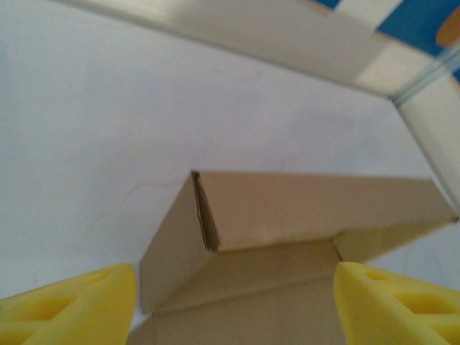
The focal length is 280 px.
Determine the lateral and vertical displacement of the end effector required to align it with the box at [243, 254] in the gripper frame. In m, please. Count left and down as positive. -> [-0.012, 0.161]
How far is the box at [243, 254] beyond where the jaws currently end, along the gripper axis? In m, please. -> 0.190
